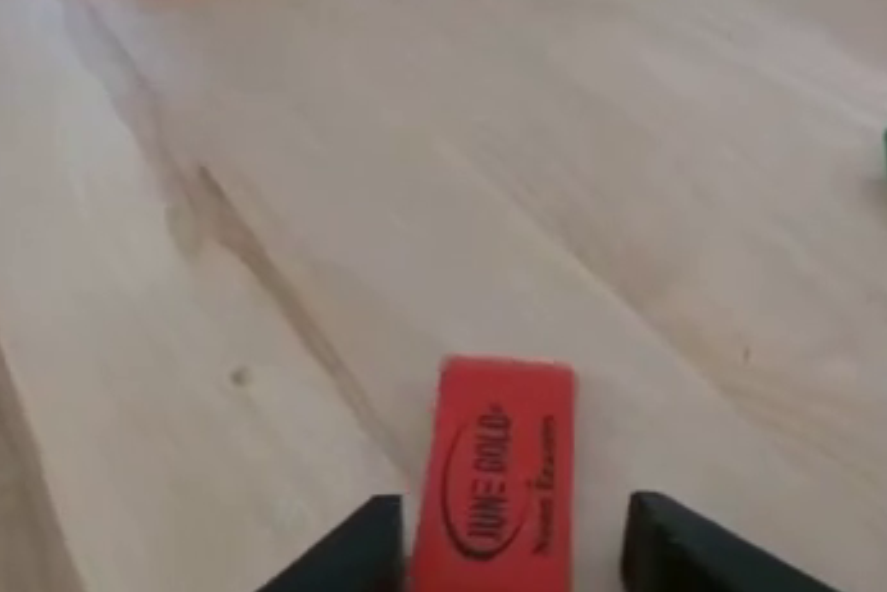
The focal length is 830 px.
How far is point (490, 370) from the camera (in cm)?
11.7
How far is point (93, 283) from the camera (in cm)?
13.7
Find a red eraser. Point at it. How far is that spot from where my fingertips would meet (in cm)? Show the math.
Where the fingertips would meet: pixel (515, 527), depth ~ 10.9 cm
Red eraser: pixel (490, 570), depth ~ 9.9 cm
Ahead = object depth - fingertip depth = 9.9 - 10.9 = -1.0 cm
Right of the fingertips ~ -0.4 cm
Down from the fingertips ~ 0.3 cm
Distance = sqrt(ahead**2 + right**2 + down**2) = sqrt((-1.0)**2 + (-0.4)**2 + 0.3**2) = 1.1 cm
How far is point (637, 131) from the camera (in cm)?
15.7
